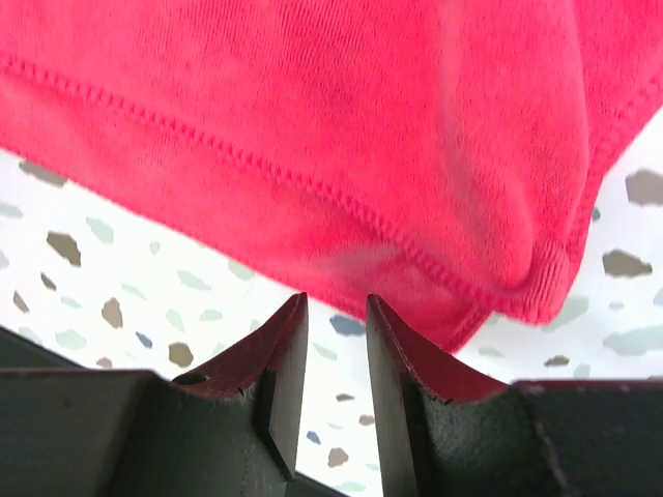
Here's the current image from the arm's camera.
The point at [567, 278] and the point at [119, 294]: which of them is farther from the lens?
[a] the point at [567, 278] [b] the point at [119, 294]
b
Range to the point at [582, 60]?
[a] 3.1 inches [b] 10.4 inches [c] 4.6 inches [d] 6.9 inches
c
I'd like the distance from the camera to the point at [361, 127].
[a] 10.7 inches [b] 5.2 inches
b
At what distance from the camera does the point at [228, 45] appear?
[a] 2.8 inches [b] 0.9 inches [c] 1.6 inches [d] 5.1 inches
d
Estimate the distance between the camera and the point at [374, 48].
[a] 19.3 inches [b] 4.8 inches [c] 9.6 inches [d] 38.6 inches
b
